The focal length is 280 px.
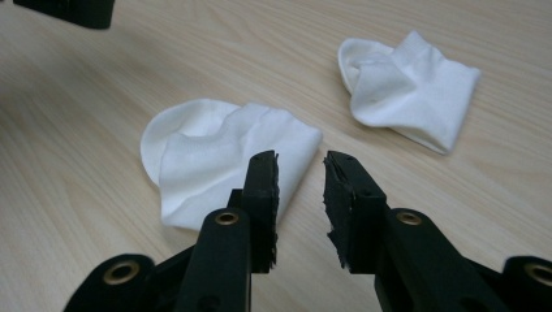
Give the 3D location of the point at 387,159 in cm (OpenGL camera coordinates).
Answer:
(7.2, -0.2, -18.1)

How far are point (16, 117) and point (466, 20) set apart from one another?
386 millimetres

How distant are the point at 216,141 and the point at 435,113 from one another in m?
0.140

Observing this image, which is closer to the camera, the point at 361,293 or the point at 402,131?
the point at 361,293

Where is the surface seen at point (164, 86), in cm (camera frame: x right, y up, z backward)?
(-8.7, 5.4, -22.1)

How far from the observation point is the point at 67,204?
167 mm

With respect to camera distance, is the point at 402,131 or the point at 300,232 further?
the point at 402,131

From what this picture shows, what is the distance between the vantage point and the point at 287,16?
27.0 centimetres

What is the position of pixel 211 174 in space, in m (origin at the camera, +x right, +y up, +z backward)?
(-0.039, -0.012, -0.172)

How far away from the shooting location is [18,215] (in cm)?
16.4

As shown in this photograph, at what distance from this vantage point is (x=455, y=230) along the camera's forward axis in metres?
0.155

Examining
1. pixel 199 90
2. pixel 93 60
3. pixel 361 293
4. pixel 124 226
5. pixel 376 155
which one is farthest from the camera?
pixel 93 60

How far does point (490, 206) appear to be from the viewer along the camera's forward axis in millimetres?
163

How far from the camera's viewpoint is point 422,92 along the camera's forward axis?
7.54 inches

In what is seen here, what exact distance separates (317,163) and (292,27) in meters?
0.146

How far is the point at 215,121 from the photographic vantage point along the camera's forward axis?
189 millimetres

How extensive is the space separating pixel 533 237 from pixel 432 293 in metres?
0.156

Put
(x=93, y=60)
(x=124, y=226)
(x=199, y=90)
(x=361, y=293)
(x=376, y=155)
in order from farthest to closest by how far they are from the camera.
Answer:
(x=93, y=60)
(x=199, y=90)
(x=376, y=155)
(x=124, y=226)
(x=361, y=293)

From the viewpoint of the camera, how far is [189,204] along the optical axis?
16.4 cm

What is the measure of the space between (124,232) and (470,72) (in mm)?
251

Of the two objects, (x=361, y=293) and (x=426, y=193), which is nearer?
(x=361, y=293)

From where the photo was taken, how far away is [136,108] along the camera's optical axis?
0.208 m

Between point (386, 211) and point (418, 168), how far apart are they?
123 millimetres
